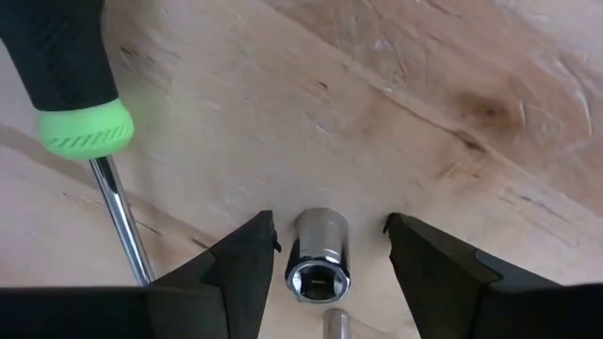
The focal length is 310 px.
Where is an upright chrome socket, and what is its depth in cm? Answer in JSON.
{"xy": [317, 256], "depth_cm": 9.4}
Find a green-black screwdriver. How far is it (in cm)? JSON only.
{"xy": [66, 75], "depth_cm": 7.4}
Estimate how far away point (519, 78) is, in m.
0.085
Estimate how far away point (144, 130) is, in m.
0.101
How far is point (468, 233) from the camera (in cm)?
10.7
